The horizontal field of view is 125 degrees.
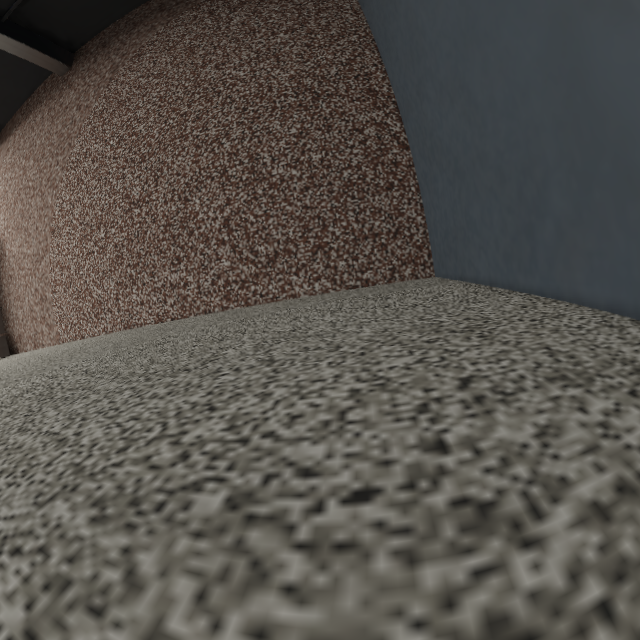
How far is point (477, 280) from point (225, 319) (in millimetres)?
1285

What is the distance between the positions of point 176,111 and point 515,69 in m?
2.588

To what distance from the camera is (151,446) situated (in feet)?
0.927

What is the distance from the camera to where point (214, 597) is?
0.103 meters

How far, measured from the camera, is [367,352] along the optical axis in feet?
1.714

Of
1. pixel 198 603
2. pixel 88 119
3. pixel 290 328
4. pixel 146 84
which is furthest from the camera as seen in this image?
pixel 88 119

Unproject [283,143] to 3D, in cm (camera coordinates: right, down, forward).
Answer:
(-26.9, -130.2, 188.7)

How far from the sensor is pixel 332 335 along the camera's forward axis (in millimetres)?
710

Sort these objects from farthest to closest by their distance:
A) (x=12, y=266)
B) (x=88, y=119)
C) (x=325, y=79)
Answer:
(x=12, y=266) > (x=88, y=119) > (x=325, y=79)

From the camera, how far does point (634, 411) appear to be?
0.484 feet

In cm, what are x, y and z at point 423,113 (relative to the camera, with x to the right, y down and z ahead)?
(57.8, -115.3, 128.6)

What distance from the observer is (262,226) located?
2.022m

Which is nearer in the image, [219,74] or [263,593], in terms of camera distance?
[263,593]

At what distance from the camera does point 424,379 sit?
35.8cm

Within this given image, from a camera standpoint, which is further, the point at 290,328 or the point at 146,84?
the point at 146,84

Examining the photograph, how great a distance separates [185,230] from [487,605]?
2478 mm

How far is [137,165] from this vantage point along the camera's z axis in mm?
2043

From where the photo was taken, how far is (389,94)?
5.618 feet

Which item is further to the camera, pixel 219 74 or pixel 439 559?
pixel 219 74

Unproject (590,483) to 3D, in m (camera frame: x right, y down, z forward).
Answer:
(0.181, 0.109, 0.114)

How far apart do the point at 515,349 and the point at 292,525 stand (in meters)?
0.394

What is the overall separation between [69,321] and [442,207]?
3693 millimetres

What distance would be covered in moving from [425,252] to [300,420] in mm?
1864
